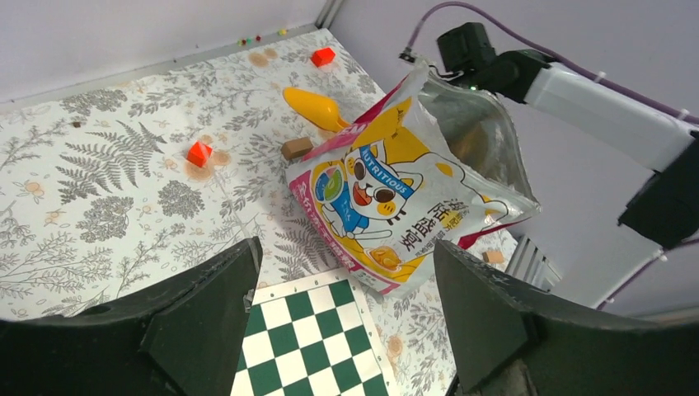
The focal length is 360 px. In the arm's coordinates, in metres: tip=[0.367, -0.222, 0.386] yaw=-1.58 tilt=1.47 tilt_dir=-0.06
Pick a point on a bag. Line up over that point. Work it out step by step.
Bag: pixel (387, 191)
Going straight down, the gripper lands at: (204, 368)
Offset right in the image ~ 0.140 m
Offset up in the image ~ 0.181 m
Image right, in the arm's axes = (cos(yaw), sin(yaw)) = (cos(-1.58), sin(-1.58)) = (-0.009, -1.000)
Image up, in the arm's axes = (-sin(yaw), cos(yaw)) = (1.000, -0.009)
Move = offset right * image right + offset up * image up = 0.140 * (-0.009, -1.000) + 0.181 * (1.000, -0.009) = (0.180, -0.142) m
Target = tip + move = (0.367, -0.222) + (0.180, -0.142) = (0.547, -0.364) m
Length of the move = sqrt(0.180**2 + (-0.142)**2) = 0.229 m
Lined up to begin with (within 0.02 m)? 0.229 >= 0.02, so no
